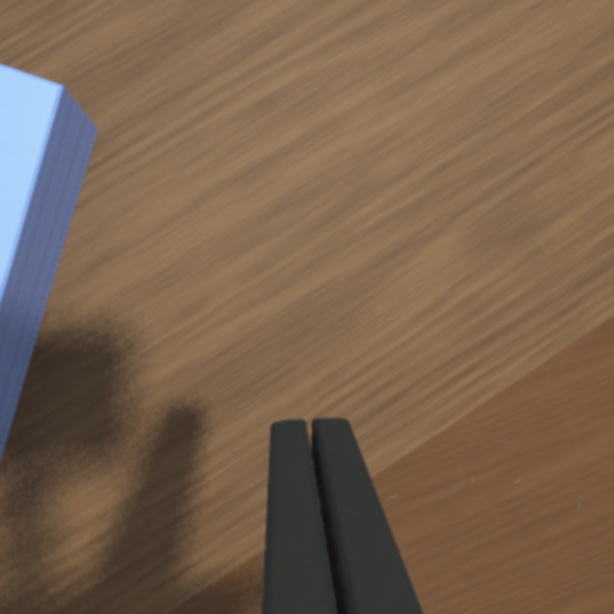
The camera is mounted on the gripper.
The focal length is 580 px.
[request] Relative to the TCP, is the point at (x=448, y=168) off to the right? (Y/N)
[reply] Y
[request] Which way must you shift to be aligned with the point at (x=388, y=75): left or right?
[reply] right
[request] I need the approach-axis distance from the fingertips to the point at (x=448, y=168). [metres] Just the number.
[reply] 0.128
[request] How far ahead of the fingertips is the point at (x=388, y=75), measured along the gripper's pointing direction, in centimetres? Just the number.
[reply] 14.2
